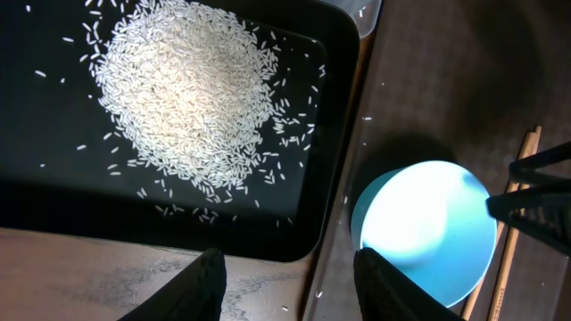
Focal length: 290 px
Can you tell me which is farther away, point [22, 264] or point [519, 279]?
Point [519, 279].
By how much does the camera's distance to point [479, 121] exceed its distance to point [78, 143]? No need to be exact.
Approximately 0.07 m.
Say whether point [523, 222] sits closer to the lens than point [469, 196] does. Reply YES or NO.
YES
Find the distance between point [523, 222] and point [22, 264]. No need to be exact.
Somewhere around 0.35 m.
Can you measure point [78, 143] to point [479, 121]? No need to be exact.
Roughly 0.35 m in a straight line.
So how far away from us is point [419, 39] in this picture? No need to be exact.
It's roughly 0.26 m from the lens.
